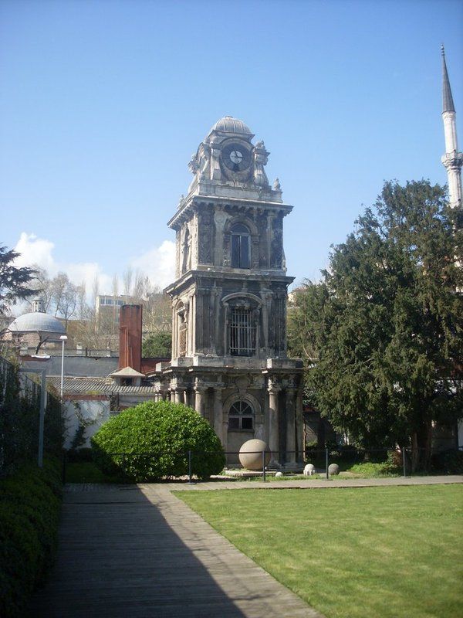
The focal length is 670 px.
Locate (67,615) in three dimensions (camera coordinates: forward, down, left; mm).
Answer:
(7848, 3566, 1911)

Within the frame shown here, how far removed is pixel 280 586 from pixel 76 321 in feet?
238

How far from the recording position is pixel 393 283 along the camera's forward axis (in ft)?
96.7

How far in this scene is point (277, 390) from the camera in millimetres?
33438

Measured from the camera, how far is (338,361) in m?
30.1

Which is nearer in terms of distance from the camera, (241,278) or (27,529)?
(27,529)

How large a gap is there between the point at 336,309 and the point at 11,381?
63.4 ft

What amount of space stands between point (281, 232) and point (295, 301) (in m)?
5.14

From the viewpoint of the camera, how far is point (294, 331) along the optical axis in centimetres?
3975

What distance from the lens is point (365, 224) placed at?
31500 mm

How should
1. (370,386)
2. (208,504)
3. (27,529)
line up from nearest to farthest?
(27,529) → (208,504) → (370,386)

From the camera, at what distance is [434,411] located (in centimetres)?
2752

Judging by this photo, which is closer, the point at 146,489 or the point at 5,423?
the point at 5,423

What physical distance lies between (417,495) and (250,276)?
17.3 meters

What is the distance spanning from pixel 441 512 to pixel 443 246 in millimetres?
15732

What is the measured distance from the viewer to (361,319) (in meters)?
29.0

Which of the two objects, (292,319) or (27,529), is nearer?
(27,529)

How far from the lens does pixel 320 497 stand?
61.6 ft

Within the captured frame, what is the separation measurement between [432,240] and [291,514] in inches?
667

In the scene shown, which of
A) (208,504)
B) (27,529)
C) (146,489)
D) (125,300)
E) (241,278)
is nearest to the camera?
(27,529)

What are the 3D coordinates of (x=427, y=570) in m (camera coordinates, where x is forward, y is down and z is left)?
(9.54, 3.70, -2.77)

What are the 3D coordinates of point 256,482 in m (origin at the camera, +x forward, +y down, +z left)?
(23.53, 6.05, -0.88)

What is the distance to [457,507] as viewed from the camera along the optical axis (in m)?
16.3
